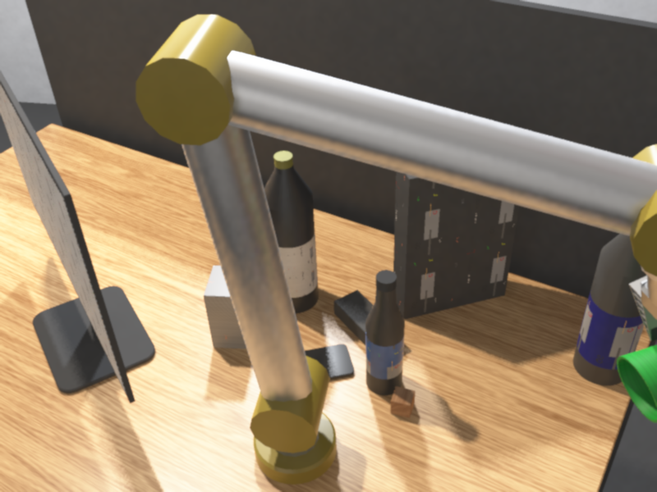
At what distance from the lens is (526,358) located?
1241 millimetres

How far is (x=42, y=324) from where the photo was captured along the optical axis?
1.330 metres

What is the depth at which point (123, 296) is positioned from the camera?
4.531 feet

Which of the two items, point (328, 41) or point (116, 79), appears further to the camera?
point (116, 79)

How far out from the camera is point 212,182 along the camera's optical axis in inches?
30.48

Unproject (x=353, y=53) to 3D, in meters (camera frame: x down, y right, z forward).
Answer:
(-0.355, 0.046, 1.357)

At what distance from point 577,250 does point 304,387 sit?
0.632m

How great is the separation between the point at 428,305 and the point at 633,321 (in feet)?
1.157

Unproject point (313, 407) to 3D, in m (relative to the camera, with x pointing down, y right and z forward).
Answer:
(0.221, -0.021, 1.003)

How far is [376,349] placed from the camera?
1.127 m

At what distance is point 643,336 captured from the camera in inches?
50.03

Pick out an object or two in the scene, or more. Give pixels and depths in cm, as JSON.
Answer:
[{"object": "block", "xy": [402, 402], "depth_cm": 113.9}, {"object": "monitor", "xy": [69, 319], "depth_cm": 133.8}, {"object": "bottle", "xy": [609, 315], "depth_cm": 110.1}, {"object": "box", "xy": [448, 246], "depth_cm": 124.1}]

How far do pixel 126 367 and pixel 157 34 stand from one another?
75.1 cm

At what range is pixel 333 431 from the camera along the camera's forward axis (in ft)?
3.602

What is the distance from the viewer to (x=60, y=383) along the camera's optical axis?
4.004 feet

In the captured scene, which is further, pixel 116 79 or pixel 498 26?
pixel 116 79

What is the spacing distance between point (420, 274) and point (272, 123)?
616mm
